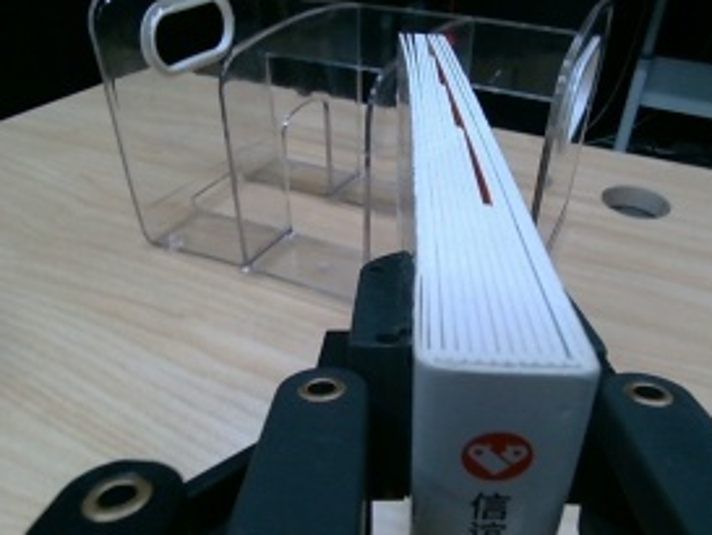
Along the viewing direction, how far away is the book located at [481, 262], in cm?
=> I'd estimate 7.7 centimetres.
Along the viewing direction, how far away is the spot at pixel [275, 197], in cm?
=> I'd estimate 34.4 centimetres.
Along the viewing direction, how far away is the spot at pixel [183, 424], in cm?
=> I'd estimate 25.7 centimetres.
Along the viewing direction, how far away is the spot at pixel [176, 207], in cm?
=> I'd estimate 38.4 centimetres.
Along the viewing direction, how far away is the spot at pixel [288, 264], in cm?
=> I'd estimate 34.8 centimetres.
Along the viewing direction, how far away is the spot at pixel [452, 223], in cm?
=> I'd estimate 8.7 centimetres.
